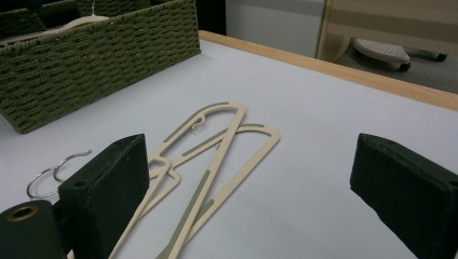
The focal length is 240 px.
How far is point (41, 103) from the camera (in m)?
0.35
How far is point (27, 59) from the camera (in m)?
0.33
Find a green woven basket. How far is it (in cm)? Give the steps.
Pixel: (64, 68)
Endpoints: (88, 25), (107, 94)
Size in the image = sqrt((107 - 88)^2 + (94 - 25)^2) = 72 px
Real size ≈ 11.4 cm
Depth = focal length * real size / size in the image = 240 * 11.4 / 72 = 38.0 cm
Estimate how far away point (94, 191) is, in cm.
6.1
